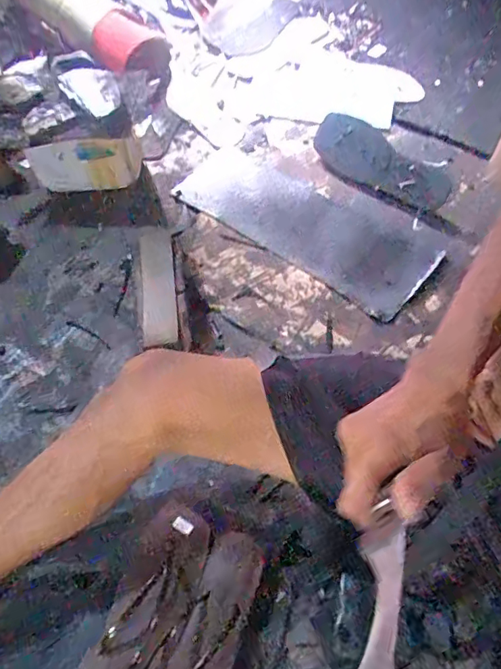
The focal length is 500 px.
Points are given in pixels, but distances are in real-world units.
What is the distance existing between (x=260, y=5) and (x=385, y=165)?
0.52 m

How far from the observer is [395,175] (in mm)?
885

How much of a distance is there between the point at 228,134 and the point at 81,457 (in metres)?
0.68

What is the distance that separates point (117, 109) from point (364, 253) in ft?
1.50

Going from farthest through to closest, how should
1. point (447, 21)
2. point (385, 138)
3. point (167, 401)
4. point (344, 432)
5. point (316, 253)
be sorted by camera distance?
1. point (447, 21)
2. point (385, 138)
3. point (316, 253)
4. point (167, 401)
5. point (344, 432)

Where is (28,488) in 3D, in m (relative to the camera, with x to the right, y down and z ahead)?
(-0.249, 0.172, 0.562)

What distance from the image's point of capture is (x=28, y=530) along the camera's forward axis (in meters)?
0.54

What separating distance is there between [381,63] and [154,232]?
594 mm

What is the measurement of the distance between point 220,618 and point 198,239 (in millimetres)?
559

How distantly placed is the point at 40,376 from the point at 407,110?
81.4 centimetres

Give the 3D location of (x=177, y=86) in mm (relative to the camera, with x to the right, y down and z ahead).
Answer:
(-148, -500, 1014)

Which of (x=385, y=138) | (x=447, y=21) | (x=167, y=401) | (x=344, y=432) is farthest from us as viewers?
(x=447, y=21)

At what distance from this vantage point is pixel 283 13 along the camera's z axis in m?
1.09

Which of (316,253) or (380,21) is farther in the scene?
(380,21)

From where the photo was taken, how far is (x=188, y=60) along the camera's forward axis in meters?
1.05

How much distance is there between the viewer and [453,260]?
80.2 cm

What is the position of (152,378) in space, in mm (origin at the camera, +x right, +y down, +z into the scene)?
(-105, 47, 538)

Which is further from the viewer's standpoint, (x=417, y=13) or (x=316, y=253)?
(x=417, y=13)

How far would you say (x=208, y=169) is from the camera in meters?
0.93

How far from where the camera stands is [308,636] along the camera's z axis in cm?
58.2

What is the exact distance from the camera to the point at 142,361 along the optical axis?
54.1 centimetres

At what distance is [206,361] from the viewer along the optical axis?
1.825 ft

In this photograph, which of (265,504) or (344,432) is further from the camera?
(265,504)
